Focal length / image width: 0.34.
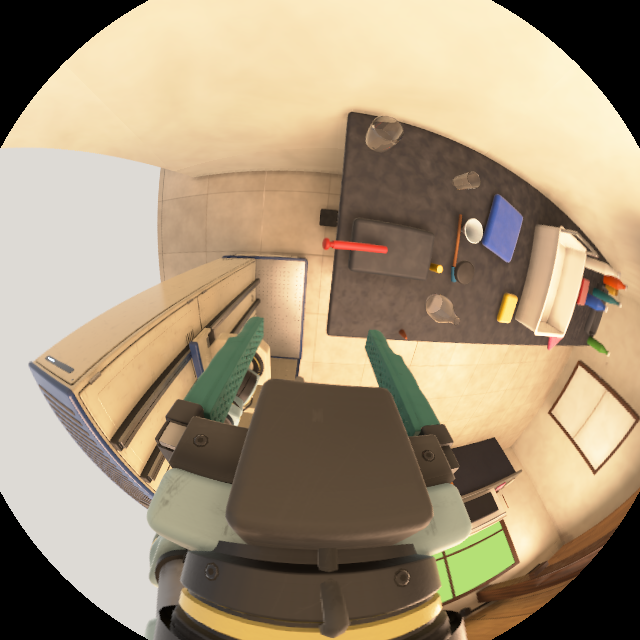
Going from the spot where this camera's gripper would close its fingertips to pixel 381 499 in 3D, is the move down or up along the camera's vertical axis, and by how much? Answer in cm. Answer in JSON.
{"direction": "down", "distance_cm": 1.6}

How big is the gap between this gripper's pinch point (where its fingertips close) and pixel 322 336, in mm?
1601

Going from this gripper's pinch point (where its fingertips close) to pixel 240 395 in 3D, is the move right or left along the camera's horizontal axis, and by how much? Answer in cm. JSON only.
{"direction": "left", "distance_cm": 20.8}

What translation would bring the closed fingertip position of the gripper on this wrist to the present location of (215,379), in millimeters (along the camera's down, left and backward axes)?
(17, 44, 80)

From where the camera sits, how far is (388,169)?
531 millimetres

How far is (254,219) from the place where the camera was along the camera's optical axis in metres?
1.39

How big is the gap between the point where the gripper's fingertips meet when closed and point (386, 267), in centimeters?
51.0

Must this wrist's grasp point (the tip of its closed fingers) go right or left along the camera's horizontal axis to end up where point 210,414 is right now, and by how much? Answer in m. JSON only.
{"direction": "left", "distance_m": 0.039}

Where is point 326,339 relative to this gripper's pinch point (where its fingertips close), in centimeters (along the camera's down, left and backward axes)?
(14.9, -5.6, -160.8)

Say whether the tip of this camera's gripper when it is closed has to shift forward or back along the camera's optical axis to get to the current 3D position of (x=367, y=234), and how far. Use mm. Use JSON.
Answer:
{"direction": "forward", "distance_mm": 402}

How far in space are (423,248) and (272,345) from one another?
129.0 cm

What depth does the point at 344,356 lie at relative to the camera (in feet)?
6.05

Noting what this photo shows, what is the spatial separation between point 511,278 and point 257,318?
39.63 inches

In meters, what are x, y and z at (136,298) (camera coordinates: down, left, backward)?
(-0.071, 0.603, -0.540)

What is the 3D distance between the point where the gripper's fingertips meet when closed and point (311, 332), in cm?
158.4

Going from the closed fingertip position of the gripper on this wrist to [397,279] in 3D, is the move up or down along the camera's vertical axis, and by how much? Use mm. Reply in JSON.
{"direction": "up", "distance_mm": 142}

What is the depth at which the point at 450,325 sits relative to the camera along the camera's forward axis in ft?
2.44

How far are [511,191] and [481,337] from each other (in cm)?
63.7

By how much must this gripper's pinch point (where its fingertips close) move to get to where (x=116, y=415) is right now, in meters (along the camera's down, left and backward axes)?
(0.178, 0.398, -0.100)

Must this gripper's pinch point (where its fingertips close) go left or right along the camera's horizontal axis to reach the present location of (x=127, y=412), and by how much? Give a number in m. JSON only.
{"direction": "left", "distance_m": 0.400}
